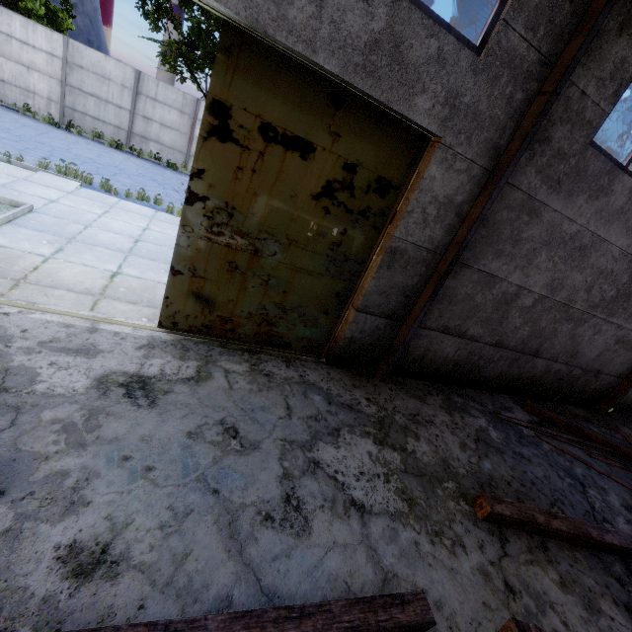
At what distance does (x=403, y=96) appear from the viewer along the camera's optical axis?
3.83 meters

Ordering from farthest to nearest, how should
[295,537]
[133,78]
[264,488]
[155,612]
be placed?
[133,78]
[264,488]
[295,537]
[155,612]

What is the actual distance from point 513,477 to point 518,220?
414cm

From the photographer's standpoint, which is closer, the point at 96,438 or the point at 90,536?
the point at 90,536

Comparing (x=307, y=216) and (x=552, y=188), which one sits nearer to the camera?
(x=307, y=216)

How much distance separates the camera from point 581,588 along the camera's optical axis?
12.1 feet

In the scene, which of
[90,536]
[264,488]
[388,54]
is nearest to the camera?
[90,536]

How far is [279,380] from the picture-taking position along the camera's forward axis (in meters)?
4.84

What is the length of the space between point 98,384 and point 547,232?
711cm

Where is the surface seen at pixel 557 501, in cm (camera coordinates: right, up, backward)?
(376, -288, -492)

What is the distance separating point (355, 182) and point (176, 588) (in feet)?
15.3

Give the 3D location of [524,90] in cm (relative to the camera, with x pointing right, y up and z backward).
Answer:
(276, 298, -417)

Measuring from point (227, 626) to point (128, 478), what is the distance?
1452mm

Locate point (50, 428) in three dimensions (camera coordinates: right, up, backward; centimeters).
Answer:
(-245, -104, -293)

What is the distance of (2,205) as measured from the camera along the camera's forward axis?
6.40 m

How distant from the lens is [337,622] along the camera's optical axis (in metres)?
2.29

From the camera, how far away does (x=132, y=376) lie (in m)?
3.81

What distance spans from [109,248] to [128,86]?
47.2ft

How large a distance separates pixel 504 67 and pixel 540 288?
13.0 ft

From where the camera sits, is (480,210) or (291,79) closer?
(291,79)

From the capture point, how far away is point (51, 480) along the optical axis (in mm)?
2574

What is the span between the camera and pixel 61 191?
27.3 ft

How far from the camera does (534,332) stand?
6824 mm
